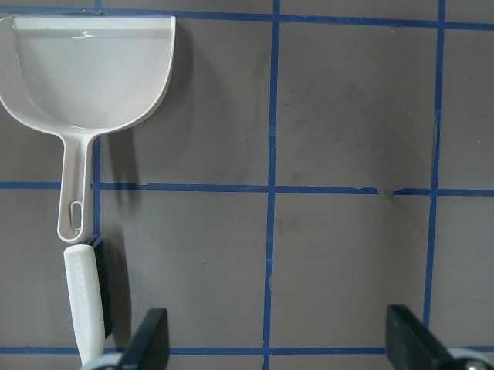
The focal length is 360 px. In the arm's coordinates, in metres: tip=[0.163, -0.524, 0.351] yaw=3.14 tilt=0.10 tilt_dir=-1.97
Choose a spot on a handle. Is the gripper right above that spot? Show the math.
Handle: pixel (78, 153)
Going straight down, the gripper lands at: (248, 225)
Gap right in the picture ≈ -0.212 m
Gap up in the picture ≈ 0.100 m
Picture right, in the arm's axes = (cos(yaw), sin(yaw)) = (cos(3.14), sin(3.14)) = (-1.000, 0.002)
Picture up, in the arm's axes = (-sin(yaw), cos(yaw)) = (-0.002, -1.000)
Move = gap right · picture right + gap up · picture up = -0.212 · (-1.000, 0.002) + 0.100 · (-0.002, -1.000) = (0.212, -0.100) m
Goal = tip + move = (0.163, -0.524) + (0.212, -0.100) = (0.375, -0.624) m
Distance to move = √(0.212² + (-0.100)²) = 0.234 m
Lined up (within 0.02 m)? 0.234 ≥ 0.02, so no
